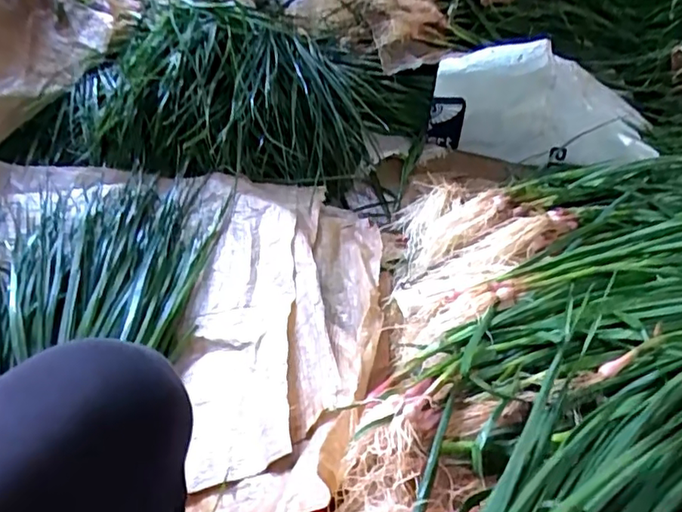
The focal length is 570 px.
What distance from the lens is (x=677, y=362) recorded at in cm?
50.4

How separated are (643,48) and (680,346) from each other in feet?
4.234

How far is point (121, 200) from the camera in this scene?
90.4cm

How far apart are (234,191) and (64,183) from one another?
289mm

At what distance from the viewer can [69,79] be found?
40.52 inches

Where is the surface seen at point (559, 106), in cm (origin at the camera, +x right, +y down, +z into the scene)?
(44.5, -30.4, 116.6)

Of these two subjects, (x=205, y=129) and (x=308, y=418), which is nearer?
(x=308, y=418)

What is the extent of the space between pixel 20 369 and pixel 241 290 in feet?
1.516

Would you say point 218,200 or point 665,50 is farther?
point 665,50

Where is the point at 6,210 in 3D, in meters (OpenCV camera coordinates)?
(-0.528, -0.072, 0.892)

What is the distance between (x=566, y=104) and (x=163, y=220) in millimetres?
827

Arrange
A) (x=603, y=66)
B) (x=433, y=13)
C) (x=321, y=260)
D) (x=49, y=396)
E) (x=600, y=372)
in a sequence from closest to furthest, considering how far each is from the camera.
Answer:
1. (x=49, y=396)
2. (x=600, y=372)
3. (x=321, y=260)
4. (x=433, y=13)
5. (x=603, y=66)

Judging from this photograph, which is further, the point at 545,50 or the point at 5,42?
the point at 545,50

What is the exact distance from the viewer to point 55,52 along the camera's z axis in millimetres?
1065

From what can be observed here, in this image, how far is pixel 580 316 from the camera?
0.547m

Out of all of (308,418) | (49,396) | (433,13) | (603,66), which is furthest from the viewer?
(603,66)

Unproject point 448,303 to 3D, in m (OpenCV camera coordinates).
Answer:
(0.116, 0.051, 0.615)

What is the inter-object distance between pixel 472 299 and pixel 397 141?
0.688 metres

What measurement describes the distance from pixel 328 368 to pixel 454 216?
0.980 feet

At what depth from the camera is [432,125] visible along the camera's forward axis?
120.8cm

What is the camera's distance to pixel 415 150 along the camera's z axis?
1226 mm

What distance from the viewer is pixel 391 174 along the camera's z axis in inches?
45.43

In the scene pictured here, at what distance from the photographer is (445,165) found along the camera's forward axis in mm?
1226
